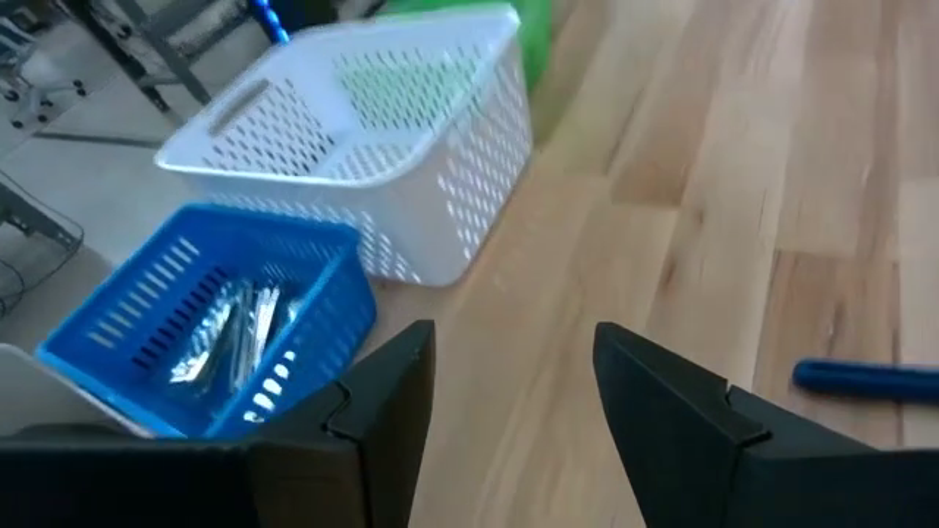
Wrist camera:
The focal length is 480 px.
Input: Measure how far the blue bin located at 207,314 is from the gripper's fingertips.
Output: Estimated at 259 millimetres.
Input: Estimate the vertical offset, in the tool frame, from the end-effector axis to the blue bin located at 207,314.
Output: Move 74 millimetres down.
